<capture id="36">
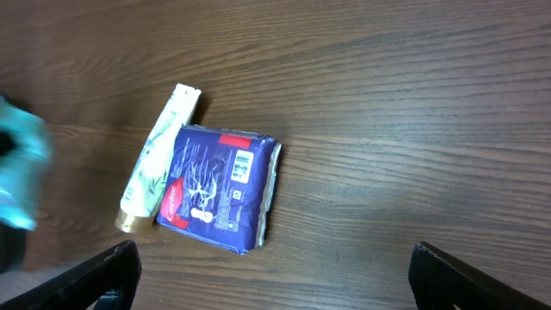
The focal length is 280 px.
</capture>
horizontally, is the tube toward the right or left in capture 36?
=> left
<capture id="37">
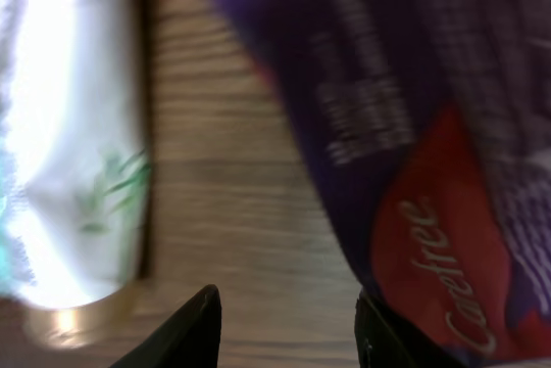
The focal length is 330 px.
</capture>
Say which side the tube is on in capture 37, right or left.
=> left
